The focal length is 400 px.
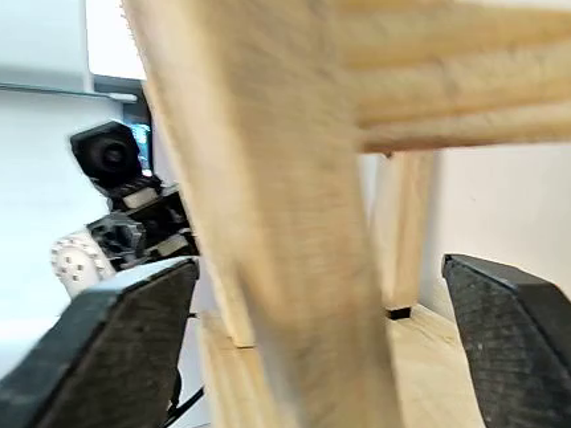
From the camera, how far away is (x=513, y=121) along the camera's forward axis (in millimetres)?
90

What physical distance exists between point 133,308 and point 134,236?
22.6 centimetres

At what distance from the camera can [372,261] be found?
0.077 meters

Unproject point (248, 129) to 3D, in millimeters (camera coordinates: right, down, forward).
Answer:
(-6, -15, 73)

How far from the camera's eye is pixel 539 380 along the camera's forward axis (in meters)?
0.058

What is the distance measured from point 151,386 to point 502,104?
93mm

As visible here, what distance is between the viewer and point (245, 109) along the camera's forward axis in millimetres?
73

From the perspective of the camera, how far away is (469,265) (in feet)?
0.293

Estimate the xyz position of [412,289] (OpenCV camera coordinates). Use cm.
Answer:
(8.5, 5.0, 25.9)

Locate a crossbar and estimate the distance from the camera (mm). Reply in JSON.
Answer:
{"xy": [519, 68], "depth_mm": 88}

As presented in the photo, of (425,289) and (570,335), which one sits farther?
(425,289)

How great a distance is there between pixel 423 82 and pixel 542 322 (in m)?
0.052

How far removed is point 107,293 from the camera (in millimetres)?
72

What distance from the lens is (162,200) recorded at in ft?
0.995

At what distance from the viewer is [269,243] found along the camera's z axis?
7.4 cm

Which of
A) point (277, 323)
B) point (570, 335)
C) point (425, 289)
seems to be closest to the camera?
point (570, 335)

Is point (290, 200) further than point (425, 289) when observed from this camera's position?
No
